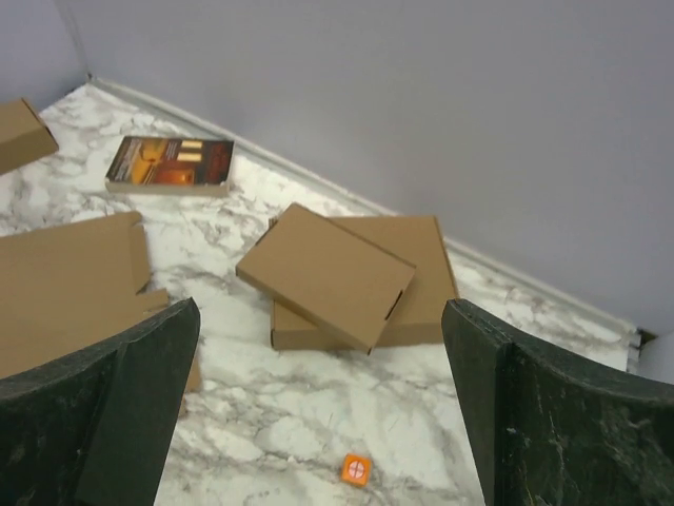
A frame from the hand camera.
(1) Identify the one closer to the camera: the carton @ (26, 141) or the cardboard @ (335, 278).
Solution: The cardboard
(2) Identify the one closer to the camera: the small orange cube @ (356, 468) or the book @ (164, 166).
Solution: The small orange cube
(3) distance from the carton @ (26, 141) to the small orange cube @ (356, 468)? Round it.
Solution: Approximately 73 cm
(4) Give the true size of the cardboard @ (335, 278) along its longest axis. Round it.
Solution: Approximately 20 cm
